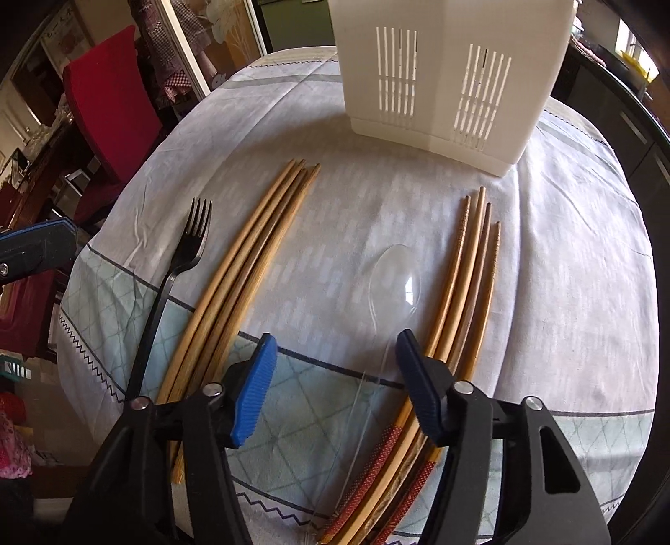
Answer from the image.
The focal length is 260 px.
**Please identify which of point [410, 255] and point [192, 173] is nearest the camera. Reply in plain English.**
Point [410, 255], it seems.

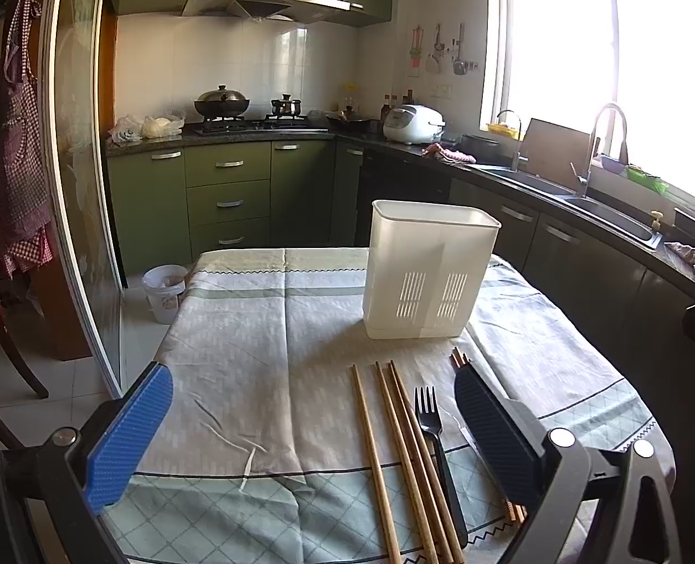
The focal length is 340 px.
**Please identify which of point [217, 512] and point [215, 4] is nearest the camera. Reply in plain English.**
Point [217, 512], it seems.

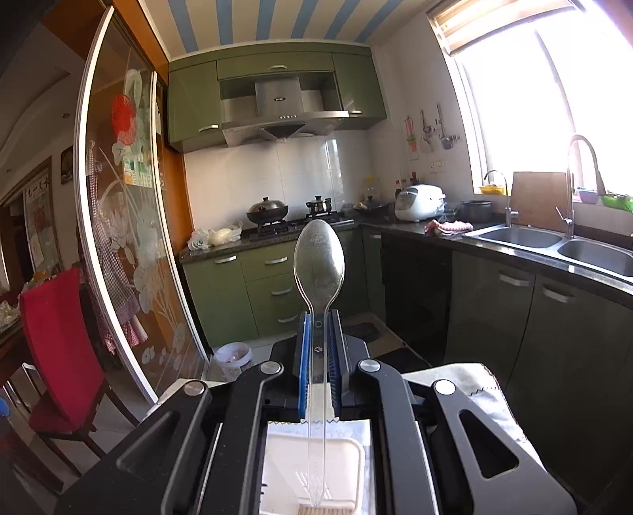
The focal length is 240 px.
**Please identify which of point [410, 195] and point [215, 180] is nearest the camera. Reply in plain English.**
Point [410, 195], it seems.

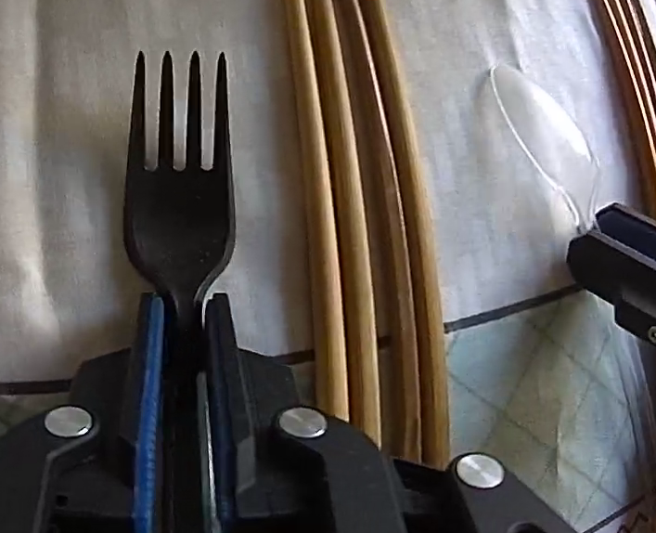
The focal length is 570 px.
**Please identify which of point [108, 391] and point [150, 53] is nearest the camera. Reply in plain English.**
Point [108, 391], it seems.

